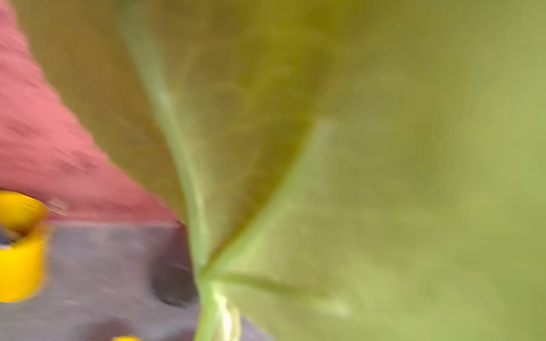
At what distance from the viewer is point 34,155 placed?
0.46 m

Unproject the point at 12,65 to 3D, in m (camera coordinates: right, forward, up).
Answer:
(-0.334, 0.382, 0.127)

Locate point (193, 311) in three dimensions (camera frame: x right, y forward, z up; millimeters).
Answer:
(-141, 539, -233)

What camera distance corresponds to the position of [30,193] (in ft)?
1.64

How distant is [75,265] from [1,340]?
0.14 metres

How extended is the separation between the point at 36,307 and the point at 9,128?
0.815 feet

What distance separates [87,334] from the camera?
427mm

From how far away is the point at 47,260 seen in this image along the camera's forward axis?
0.48 m

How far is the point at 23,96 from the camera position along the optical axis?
40.9cm

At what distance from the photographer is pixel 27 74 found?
39.5 cm

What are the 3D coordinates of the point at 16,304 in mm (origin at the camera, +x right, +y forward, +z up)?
(-371, 409, -181)

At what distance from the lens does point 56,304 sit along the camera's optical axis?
1.425 ft

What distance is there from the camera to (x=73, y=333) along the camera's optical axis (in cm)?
41.9

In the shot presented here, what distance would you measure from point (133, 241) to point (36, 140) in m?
0.24

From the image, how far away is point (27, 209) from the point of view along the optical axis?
1.367 feet
